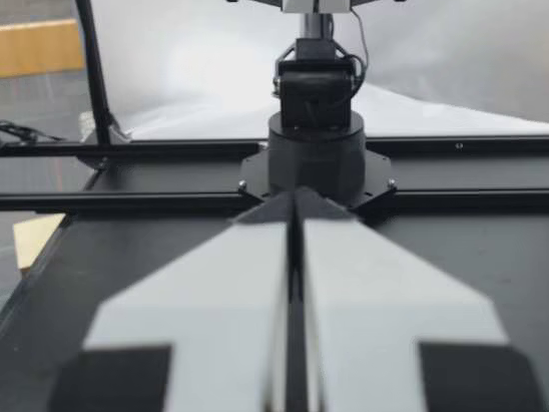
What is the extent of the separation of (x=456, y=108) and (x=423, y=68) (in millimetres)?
86

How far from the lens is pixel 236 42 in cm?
100.3

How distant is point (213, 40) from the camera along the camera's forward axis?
0.998 metres

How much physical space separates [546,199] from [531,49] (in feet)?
1.322

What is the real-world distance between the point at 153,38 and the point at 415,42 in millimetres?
417

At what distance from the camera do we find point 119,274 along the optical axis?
614 mm

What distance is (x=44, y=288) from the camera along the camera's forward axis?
1.962ft

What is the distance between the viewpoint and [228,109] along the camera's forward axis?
1.043 m

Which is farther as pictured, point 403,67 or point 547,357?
point 403,67

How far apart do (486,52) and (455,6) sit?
0.090 meters

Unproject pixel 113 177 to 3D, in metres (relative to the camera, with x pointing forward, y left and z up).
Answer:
(0.830, 0.208, 0.036)

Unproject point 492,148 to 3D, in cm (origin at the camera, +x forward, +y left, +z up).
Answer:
(85.0, -29.1, 7.6)

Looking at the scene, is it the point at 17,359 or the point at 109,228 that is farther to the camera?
the point at 109,228

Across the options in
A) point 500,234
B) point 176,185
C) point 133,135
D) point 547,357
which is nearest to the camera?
point 547,357

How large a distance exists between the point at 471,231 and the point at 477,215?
0.126 feet

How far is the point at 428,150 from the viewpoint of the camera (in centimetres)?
85.0

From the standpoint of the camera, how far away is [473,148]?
85.0 cm

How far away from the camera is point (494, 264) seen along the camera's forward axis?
1.977ft

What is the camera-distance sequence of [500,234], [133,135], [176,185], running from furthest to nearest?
1. [133,135]
2. [176,185]
3. [500,234]

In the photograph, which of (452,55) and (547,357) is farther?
(452,55)

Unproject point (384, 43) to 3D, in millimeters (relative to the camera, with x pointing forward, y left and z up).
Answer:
(1048, -180, 266)

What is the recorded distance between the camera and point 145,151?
0.887 meters

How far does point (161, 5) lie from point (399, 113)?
0.404 m
